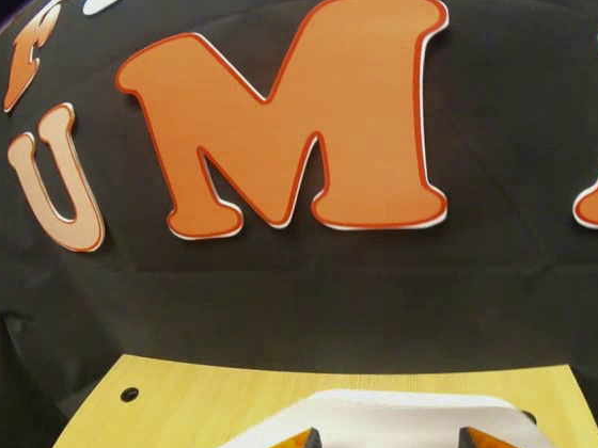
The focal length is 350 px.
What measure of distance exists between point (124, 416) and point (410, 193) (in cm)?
71.0

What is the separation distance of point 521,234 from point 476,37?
0.23 meters

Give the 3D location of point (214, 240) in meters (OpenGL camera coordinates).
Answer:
(-0.106, -0.020, -0.423)

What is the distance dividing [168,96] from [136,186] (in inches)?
5.52

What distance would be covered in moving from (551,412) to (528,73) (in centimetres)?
54.8

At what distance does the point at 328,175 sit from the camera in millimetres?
324

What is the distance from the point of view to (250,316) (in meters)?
0.51

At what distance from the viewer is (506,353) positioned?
1.386 feet

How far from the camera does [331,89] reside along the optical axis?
27.6cm

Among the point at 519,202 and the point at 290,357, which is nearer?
the point at 519,202

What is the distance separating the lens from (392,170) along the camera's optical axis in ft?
1.00

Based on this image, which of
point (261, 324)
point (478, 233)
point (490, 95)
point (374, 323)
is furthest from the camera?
point (261, 324)

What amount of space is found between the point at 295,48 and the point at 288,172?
0.444ft

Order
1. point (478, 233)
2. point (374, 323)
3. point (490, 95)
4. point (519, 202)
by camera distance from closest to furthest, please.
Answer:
point (490, 95), point (519, 202), point (478, 233), point (374, 323)

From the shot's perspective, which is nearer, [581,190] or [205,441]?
[581,190]

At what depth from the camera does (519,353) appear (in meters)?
0.42

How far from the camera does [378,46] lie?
0.24 metres

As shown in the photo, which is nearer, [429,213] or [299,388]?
[429,213]

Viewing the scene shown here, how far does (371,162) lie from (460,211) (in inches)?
4.16

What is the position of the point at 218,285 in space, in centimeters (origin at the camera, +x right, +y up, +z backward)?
(-11.7, -9.3, -47.7)

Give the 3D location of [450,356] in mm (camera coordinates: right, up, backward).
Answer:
(229, -230, -455)

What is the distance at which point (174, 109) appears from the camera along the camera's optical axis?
12.72 inches

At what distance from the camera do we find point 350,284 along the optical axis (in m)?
0.41
